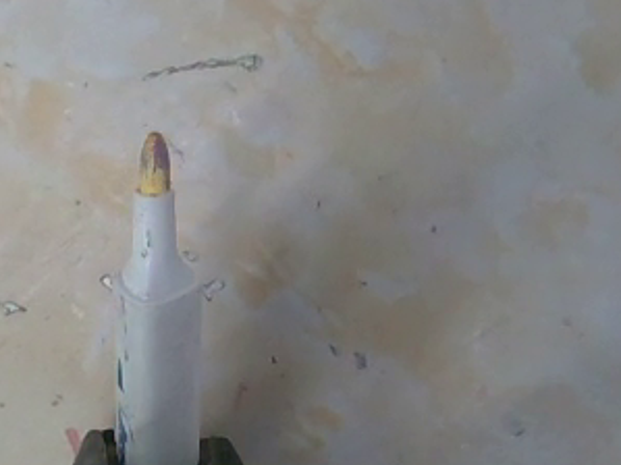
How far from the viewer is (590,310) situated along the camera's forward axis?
0.140m

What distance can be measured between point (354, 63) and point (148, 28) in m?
0.034

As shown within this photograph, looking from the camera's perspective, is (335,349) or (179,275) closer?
(179,275)

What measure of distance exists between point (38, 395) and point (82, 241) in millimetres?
32

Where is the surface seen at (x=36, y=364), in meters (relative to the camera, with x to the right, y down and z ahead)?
(-0.051, 0.024, 0.145)

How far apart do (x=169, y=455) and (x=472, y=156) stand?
6.7 cm

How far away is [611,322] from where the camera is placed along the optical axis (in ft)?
0.459

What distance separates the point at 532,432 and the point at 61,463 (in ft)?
0.284

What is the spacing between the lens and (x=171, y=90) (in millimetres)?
136

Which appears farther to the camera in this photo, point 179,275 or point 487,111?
point 487,111

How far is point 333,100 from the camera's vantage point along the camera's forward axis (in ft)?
0.445

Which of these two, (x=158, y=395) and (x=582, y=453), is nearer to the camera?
(x=158, y=395)

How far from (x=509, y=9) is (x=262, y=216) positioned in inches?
1.93

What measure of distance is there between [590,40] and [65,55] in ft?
0.270

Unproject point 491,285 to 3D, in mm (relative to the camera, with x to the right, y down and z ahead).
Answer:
(29, 9, 140)

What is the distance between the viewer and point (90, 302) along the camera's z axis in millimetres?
143

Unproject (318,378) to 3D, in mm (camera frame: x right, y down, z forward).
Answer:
(1, 26, 144)

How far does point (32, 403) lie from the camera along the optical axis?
0.147 m

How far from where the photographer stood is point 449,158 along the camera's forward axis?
0.136 metres

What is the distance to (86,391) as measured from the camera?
14.5 cm

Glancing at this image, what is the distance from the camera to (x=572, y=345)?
0.462 ft
